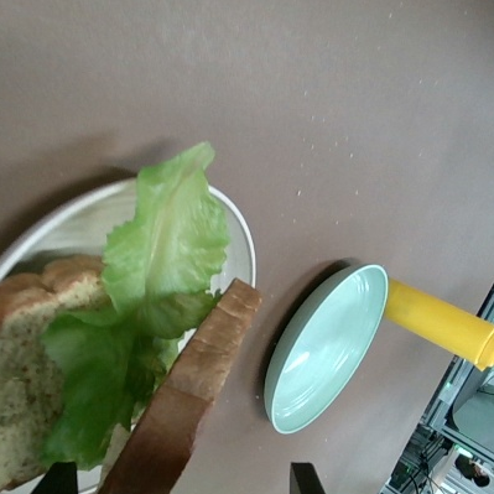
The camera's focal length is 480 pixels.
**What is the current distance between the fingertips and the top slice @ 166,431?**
about 2.7 cm

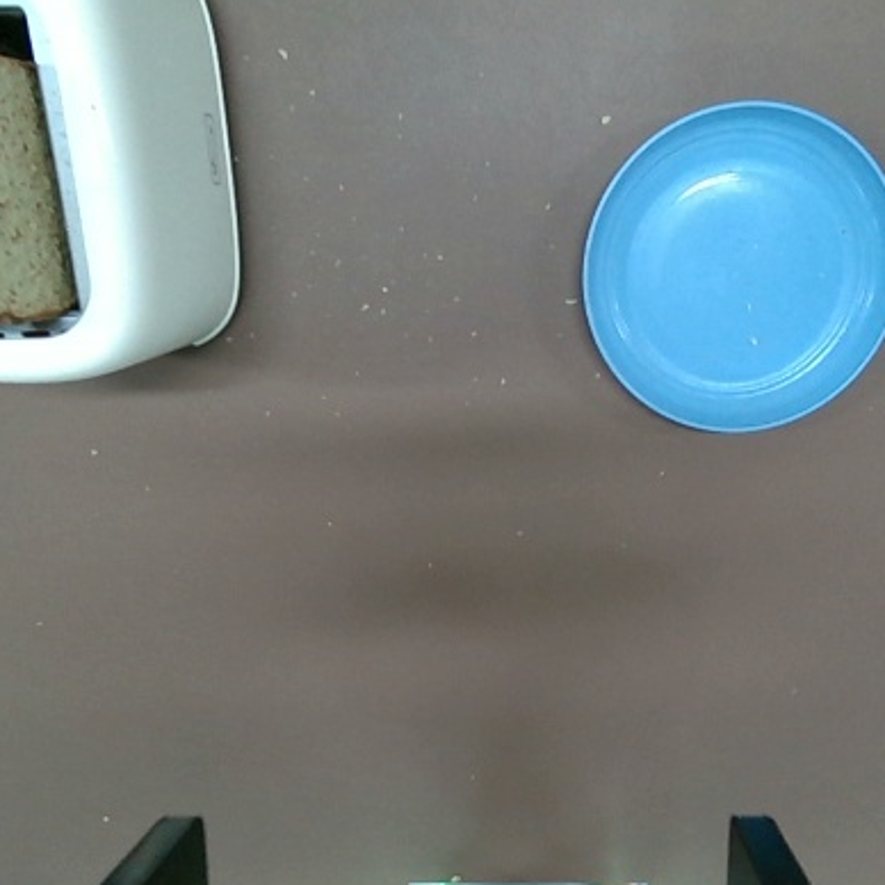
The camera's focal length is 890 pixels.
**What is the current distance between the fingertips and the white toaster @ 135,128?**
about 37.9 cm

